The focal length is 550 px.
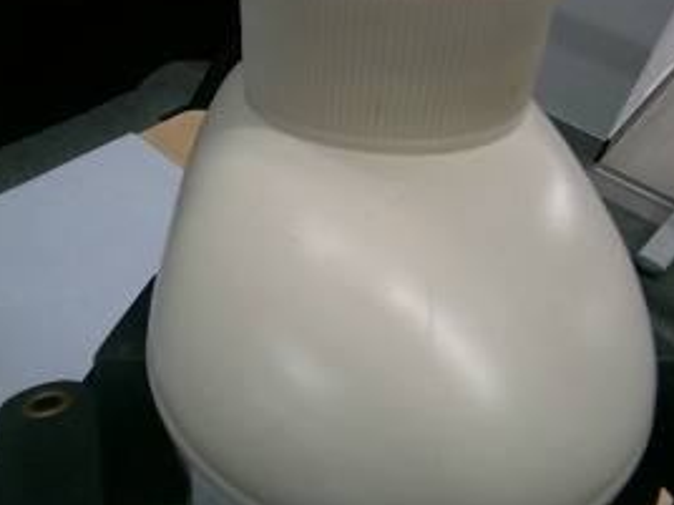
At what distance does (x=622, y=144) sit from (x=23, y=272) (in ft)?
5.48

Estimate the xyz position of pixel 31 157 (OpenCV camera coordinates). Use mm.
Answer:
(-792, -248, 1383)

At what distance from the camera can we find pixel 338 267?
2.34 inches

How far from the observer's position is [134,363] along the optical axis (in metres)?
0.07

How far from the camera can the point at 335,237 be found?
0.06 meters

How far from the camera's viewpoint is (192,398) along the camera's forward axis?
0.06m

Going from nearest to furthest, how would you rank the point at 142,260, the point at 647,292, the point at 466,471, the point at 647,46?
the point at 466,471 → the point at 142,260 → the point at 647,292 → the point at 647,46

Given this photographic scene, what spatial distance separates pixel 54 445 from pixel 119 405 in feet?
0.04

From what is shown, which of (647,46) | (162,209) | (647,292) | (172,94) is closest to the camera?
(162,209)

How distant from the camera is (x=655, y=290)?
49.91 inches

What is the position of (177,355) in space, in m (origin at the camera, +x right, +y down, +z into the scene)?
(-0.019, 0.012, 0.063)

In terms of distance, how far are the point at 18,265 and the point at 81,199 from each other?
7.4 centimetres

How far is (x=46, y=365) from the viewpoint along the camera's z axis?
1.074ft

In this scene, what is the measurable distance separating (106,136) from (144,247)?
1200 mm

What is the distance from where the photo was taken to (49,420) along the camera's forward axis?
6.5 centimetres

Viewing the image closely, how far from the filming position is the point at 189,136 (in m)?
0.51

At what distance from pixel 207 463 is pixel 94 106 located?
1621 millimetres

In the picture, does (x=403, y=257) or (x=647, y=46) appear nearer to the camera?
(x=403, y=257)

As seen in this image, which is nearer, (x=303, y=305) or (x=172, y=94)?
(x=303, y=305)

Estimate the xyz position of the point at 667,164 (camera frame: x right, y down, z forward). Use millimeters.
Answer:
(934, -249, 1585)

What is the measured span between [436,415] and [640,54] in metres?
1.59

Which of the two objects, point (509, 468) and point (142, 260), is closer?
point (509, 468)

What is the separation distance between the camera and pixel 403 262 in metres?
0.06
